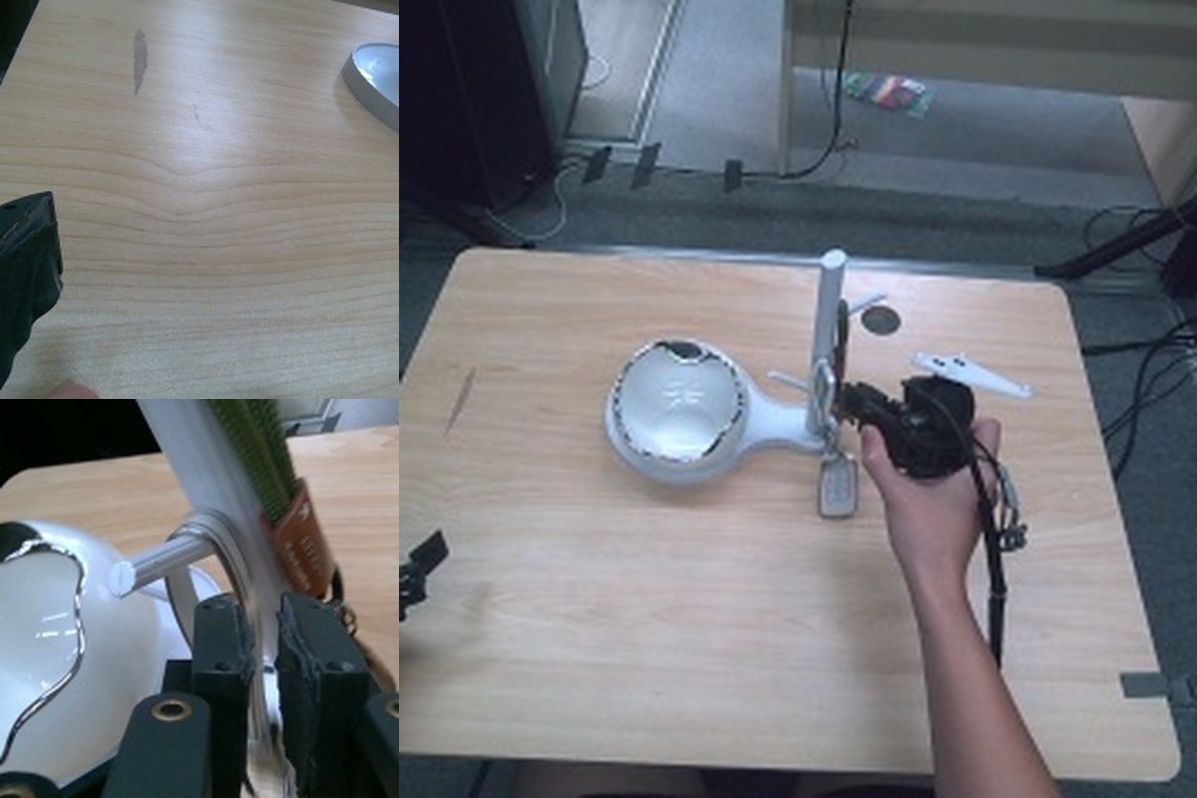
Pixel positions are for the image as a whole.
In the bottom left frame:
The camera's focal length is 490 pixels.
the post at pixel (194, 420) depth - 0.093 m
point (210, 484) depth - 0.103 m
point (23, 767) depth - 0.205 m
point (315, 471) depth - 0.372 m
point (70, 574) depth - 0.268 m
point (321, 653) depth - 0.082 m
